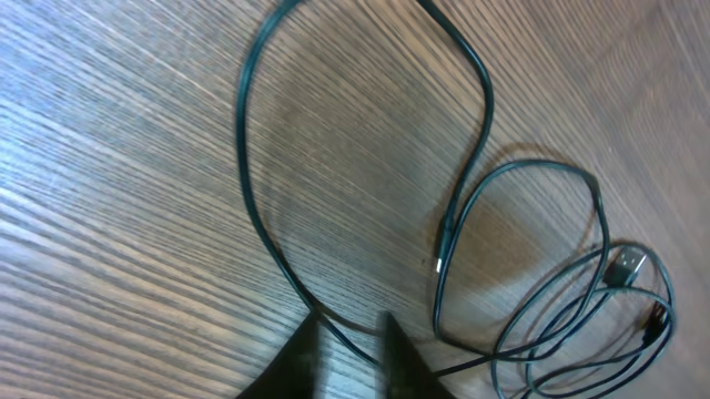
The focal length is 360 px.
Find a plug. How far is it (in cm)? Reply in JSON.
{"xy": [622, 270], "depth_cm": 24.7}
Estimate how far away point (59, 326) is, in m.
0.144
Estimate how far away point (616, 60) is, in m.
0.172
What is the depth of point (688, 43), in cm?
18.1
